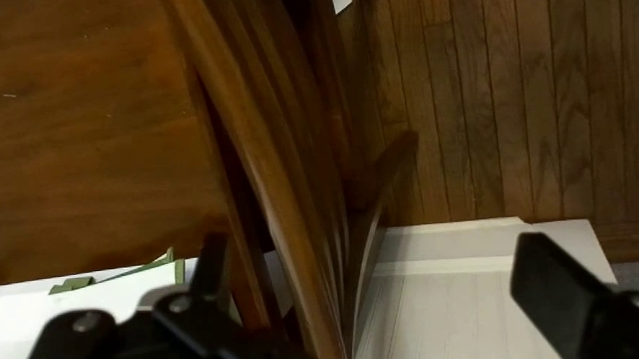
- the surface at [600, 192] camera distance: 1.117 meters
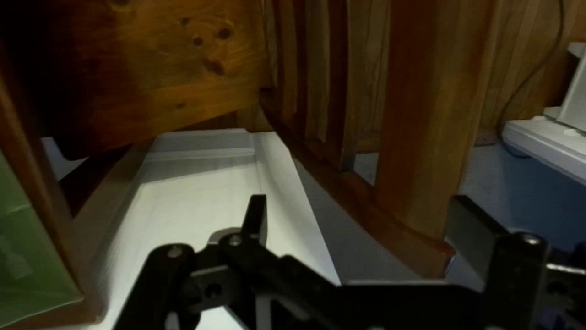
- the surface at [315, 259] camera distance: 0.568 meters
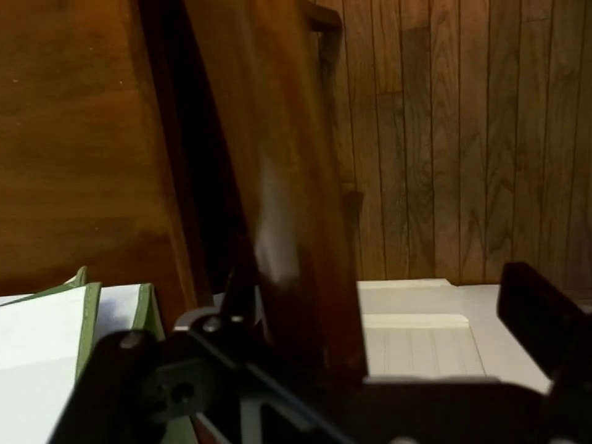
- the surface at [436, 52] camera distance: 0.914 meters
